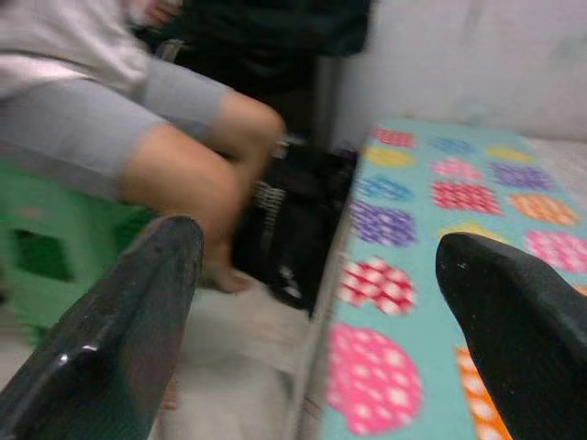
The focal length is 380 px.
Tell me if pixel x=343, y=425 is beyond 860 millimeters from the camera.
A. Yes
B. No
B.
the depth at pixel x=458, y=150?
A. 1078 millimeters
B. 2243 millimeters
C. 519 millimeters
A.
How distant is pixel x=422, y=300 from pixel x=343, y=425?
A. 688 millimeters
B. 229 millimeters
C. 397 millimeters
B.
depth check: pixel x=502, y=225 vs pixel x=446, y=404, which is farther
A. pixel x=502, y=225
B. pixel x=446, y=404
A.
Measure how far pixel x=446, y=404 and pixel x=189, y=210 are from each other.
A. 430 millimeters
B. 780 millimeters
C. 1417 millimeters
D. 2572 millimeters
A.
Pixel x=422, y=300 is how far from the camera?
A. 126 millimeters
B. 258 millimeters
C. 528 millimeters
C.
Is pixel x=189, y=210 less than 430 millimeters out from the lens?
A. No
B. Yes
A.
the depth at pixel x=227, y=419?
A. 806 millimeters
B. 1765 millimeters
A.
